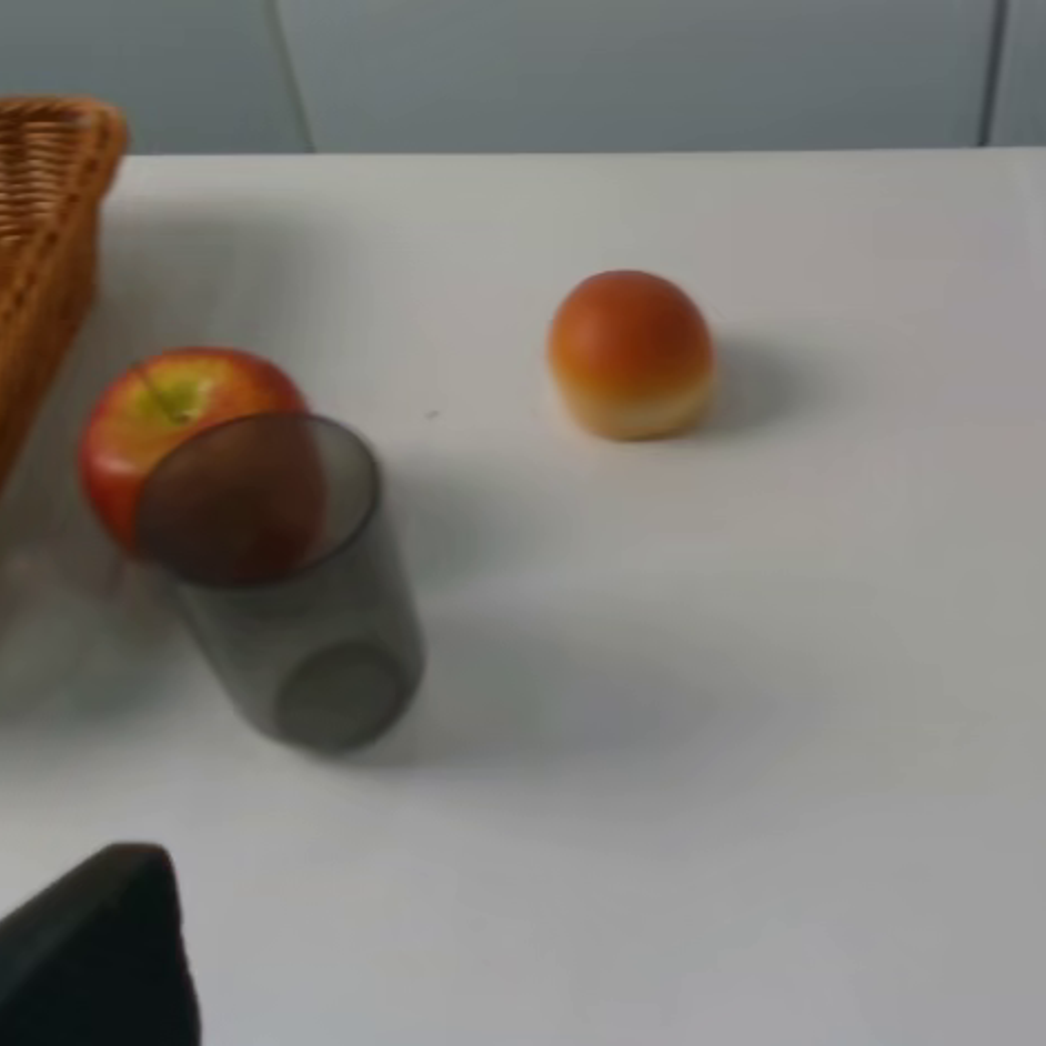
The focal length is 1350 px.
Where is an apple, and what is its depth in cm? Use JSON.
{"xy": [178, 394], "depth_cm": 45.2}
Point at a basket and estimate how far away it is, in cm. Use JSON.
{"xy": [29, 161], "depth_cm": 60.6}
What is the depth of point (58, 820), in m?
0.42
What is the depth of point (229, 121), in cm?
79.8
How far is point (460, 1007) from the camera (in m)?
0.38
